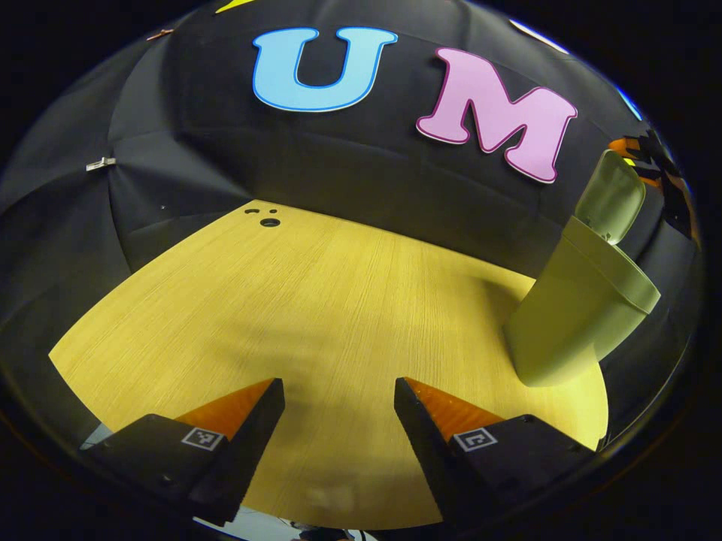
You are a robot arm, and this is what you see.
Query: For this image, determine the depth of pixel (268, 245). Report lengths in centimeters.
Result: 51.5 cm from the camera.
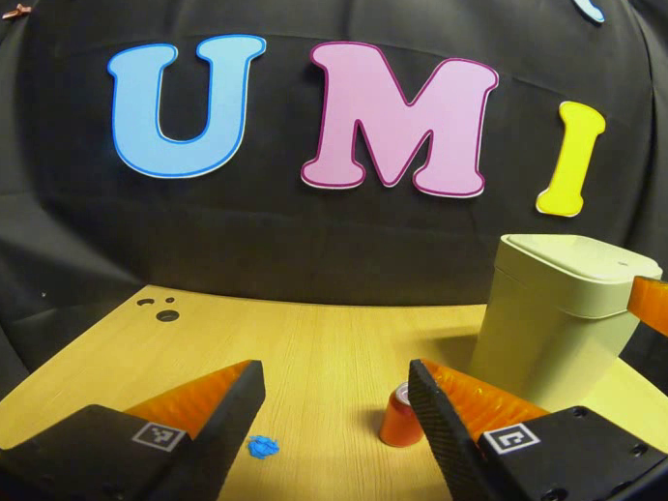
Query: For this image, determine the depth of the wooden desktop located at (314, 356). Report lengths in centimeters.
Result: 54.4 cm from the camera.
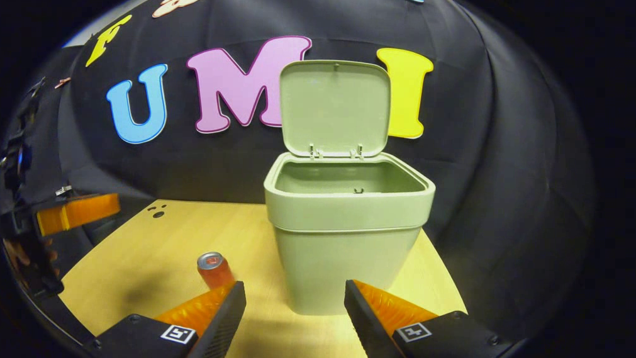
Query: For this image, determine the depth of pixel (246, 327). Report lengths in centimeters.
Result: 26.0 cm from the camera.
